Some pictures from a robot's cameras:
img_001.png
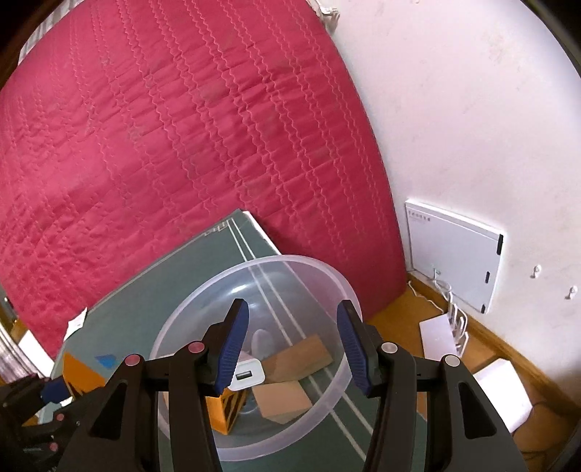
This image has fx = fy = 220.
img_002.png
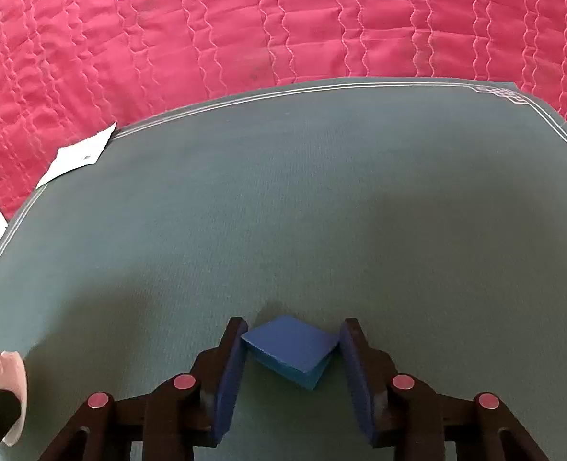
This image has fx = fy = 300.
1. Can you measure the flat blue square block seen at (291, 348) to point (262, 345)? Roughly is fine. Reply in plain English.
Around 1 cm.
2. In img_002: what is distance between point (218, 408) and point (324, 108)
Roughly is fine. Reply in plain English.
The distance is about 29 cm.
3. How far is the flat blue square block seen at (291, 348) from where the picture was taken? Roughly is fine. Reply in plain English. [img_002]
The camera is 11 cm from the flat blue square block seen at (291, 348).
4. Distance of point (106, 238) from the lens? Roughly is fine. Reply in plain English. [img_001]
Maybe 50 cm.
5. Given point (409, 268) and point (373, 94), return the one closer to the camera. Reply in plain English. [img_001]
The closer one is point (373, 94).
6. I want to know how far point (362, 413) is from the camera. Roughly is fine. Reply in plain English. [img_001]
The depth is 12 cm.
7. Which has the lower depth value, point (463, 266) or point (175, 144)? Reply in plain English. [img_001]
That's point (175, 144).
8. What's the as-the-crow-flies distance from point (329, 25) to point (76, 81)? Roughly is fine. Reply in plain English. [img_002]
It comes to 40 cm.
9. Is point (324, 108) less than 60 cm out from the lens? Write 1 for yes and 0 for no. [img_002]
1
